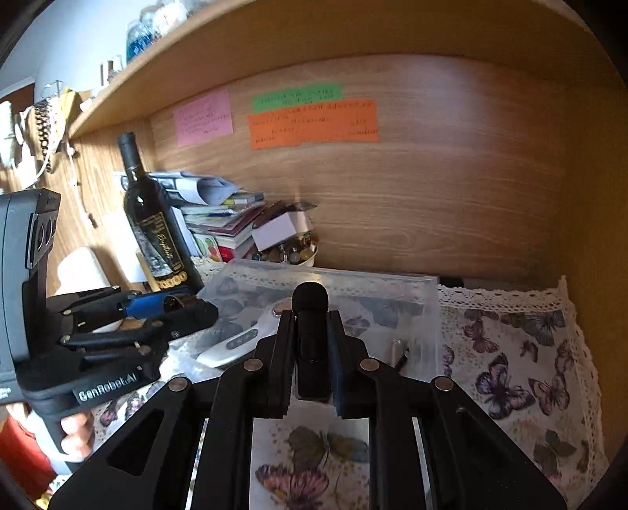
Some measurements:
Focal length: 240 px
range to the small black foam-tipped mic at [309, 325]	11.1cm
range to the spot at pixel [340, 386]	7.1cm
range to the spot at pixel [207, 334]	29.6cm
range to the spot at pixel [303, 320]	11.4cm
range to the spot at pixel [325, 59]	24.6cm
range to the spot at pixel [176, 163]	43.2cm
